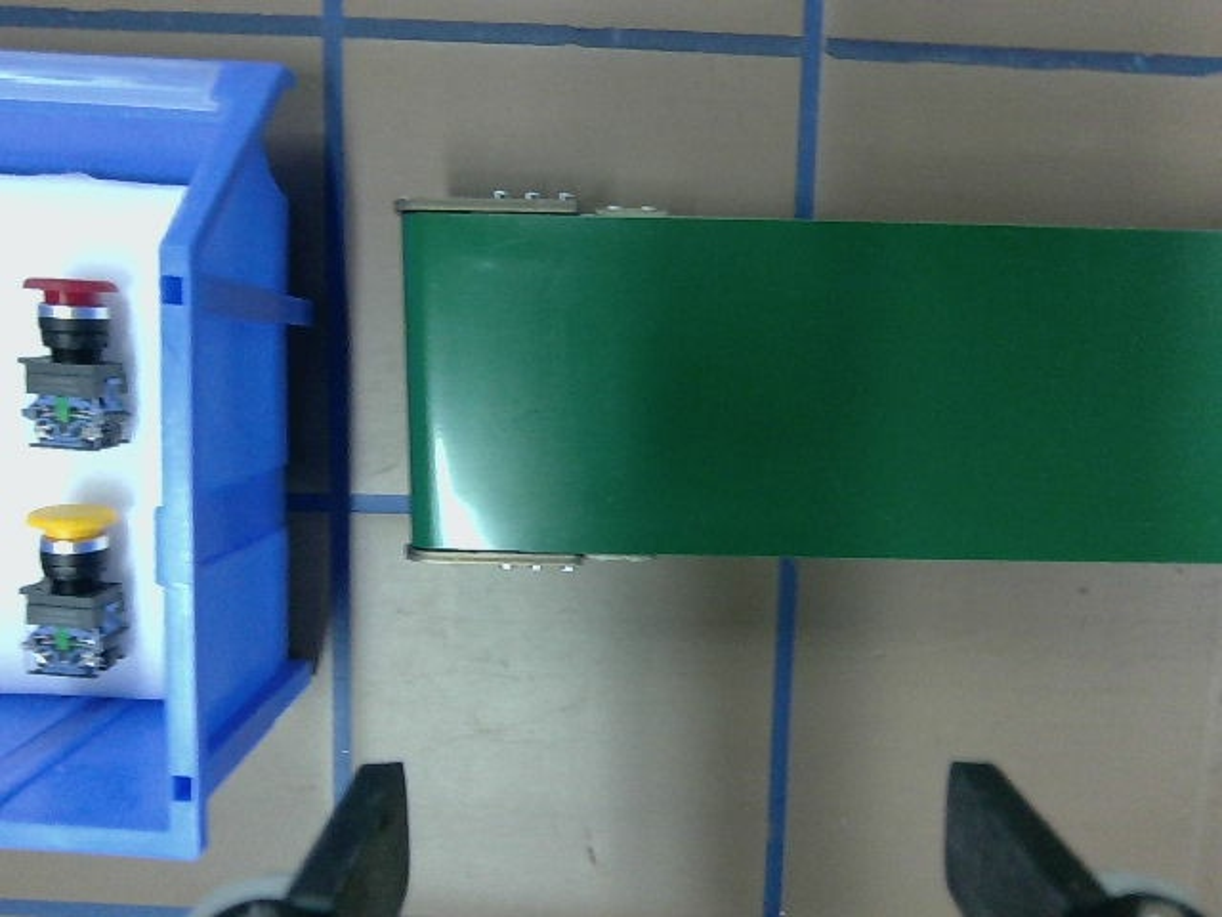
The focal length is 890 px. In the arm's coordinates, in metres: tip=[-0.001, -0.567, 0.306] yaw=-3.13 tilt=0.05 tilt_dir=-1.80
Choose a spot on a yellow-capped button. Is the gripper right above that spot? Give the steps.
Yellow-capped button: pixel (65, 520)
Spot straight below the gripper: (642, 555)
Offset right in the image ~ -0.266 m
Offset up in the image ~ 0.020 m
Image right, in the arm's axes = (cos(yaw), sin(yaw)) = (cos(-3.13), sin(-3.13)) = (-1.000, -0.012)
Image up, in the arm's axes = (-sin(yaw), cos(yaw)) = (0.012, -1.000)
Move = offset right * image right + offset up * image up = -0.266 * (-1.000, -0.012) + 0.020 * (0.012, -1.000) = (0.266, -0.017) m
Goal = tip + move = (-0.001, -0.567) + (0.266, -0.017) = (0.265, -0.584) m
Distance to move = sqrt(0.266**2 + (-0.017)**2) = 0.267 m
Lined up (within 0.02 m)? 0.267 >= 0.02, so no
